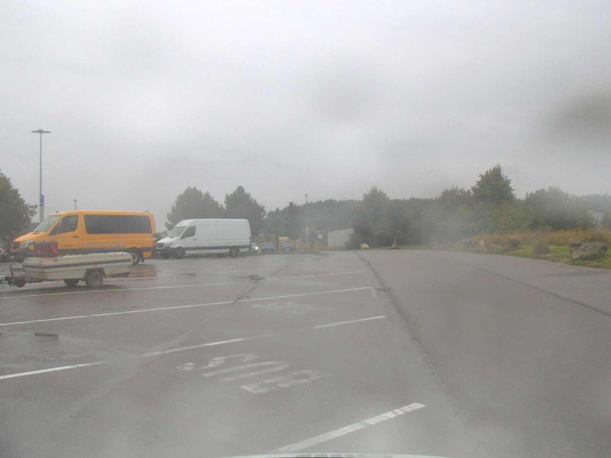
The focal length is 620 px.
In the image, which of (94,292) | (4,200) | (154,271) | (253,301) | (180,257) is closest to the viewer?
(253,301)

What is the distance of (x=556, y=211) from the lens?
65.4 m

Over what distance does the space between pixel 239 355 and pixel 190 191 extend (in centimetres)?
4116

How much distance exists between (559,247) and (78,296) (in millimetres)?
19935

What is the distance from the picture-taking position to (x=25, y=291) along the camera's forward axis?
14288 millimetres

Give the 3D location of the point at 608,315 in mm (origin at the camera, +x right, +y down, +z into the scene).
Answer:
(4724, 1282, 9557)

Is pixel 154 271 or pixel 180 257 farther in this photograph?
pixel 180 257

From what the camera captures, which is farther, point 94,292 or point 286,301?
point 94,292

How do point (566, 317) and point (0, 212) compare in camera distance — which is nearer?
point (566, 317)

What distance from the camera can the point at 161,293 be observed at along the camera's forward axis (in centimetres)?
1385

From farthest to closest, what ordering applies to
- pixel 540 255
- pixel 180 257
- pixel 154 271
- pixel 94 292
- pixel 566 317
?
pixel 180 257 → pixel 154 271 → pixel 540 255 → pixel 94 292 → pixel 566 317

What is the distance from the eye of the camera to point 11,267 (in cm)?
1413

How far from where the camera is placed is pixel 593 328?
8541 mm

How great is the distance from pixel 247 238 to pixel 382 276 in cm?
2712

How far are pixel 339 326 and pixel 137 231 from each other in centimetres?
1983

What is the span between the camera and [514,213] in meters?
65.8

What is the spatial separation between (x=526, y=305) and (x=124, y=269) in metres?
9.61

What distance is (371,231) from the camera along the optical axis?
77.9 m

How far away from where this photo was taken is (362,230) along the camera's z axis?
3023 inches

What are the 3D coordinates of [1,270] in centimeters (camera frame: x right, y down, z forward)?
(-680, 88, 1389)

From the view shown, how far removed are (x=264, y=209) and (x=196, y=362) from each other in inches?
1789

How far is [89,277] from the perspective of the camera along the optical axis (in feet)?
48.5

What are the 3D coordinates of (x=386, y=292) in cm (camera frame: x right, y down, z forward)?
(179, 134, 1355)
